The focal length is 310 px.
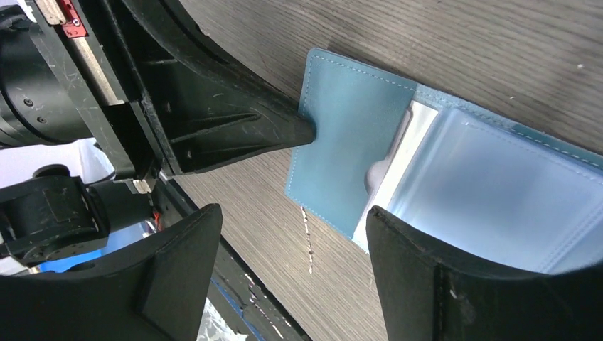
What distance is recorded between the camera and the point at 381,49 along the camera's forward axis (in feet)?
0.493

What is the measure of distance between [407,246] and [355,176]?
3.35 inches

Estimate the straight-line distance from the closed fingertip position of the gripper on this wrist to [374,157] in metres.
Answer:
0.054

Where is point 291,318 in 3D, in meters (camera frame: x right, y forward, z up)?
(-0.006, 0.276, -0.130)

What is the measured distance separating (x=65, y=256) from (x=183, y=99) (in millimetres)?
269

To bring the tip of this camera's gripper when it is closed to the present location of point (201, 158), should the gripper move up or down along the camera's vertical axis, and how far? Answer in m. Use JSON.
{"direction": "up", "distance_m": 0.027}

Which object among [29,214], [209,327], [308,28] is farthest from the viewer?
[209,327]

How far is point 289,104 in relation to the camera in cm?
17.5

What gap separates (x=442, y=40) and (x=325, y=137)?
76mm

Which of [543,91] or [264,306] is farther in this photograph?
[264,306]

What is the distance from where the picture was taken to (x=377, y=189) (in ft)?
0.558

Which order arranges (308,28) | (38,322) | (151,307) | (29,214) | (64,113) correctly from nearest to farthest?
(38,322)
(151,307)
(64,113)
(308,28)
(29,214)

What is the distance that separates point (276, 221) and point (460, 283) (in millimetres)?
191

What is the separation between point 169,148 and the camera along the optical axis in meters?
0.155

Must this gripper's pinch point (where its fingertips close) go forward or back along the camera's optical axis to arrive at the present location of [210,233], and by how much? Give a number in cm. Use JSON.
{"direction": "back", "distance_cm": 1.8}

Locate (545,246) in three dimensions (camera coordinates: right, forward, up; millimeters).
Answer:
(101, 124, -29)

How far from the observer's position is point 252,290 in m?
0.306

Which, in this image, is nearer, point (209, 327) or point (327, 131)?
point (327, 131)

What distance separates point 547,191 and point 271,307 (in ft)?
0.793

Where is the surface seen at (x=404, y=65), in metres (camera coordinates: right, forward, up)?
(0.050, 0.145, 0.052)

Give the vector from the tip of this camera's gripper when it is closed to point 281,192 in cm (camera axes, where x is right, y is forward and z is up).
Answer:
(-0.9, 8.3, 0.4)

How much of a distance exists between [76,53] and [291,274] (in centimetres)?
20.5

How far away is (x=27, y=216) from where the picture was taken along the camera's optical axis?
0.287 m

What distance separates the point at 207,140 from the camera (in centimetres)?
17.3

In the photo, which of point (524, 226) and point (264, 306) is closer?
point (524, 226)

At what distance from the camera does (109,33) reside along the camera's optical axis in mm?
119

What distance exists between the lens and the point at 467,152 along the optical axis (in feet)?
0.442
